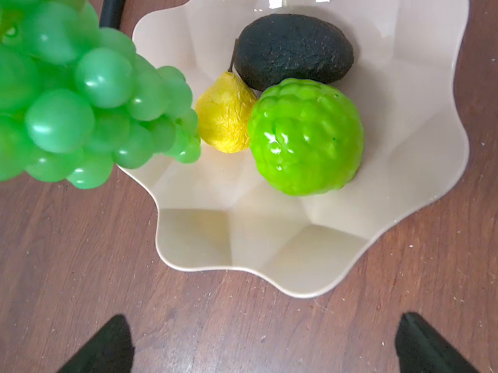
In this picture, the bumpy green ball is positioned, with respect to the yellow lemon, to the right.
For the blackish avocado versus the bumpy green ball in the camera frame, the vertical direction is up.
In this shot, the vertical image direction of the blackish avocado with respect to the yellow lemon is up.
